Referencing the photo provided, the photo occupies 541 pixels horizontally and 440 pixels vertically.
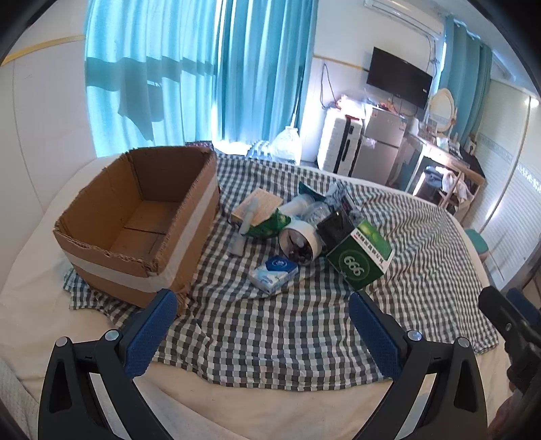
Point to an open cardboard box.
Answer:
(142,216)

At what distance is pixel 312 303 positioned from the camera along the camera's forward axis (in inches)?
12.87

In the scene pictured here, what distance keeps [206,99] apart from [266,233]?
1896mm

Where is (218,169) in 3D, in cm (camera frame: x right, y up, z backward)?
(-12.6, 17.7, -56.2)

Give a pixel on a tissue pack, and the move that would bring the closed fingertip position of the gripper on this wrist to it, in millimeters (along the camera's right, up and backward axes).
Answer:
[274, 274], offset (19, -35, -209)

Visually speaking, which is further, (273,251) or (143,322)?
(273,251)

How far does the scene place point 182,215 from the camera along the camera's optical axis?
0.247m

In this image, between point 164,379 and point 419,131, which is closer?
point 164,379

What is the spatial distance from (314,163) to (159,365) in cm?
219.0

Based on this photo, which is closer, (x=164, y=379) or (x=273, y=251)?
(x=164, y=379)

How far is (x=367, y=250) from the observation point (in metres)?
0.306

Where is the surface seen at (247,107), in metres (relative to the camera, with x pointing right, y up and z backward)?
(-0.163, 1.301, -1.903)

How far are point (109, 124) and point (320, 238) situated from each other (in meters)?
1.028

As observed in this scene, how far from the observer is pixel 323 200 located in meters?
0.440

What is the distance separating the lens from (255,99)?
1.825 meters

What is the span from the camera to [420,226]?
0.487 meters

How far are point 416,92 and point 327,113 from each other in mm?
1036

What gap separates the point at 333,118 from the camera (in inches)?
58.35

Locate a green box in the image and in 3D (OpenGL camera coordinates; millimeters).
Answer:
(359,258), at (159, -44, -314)

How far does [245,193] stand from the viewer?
1.653ft
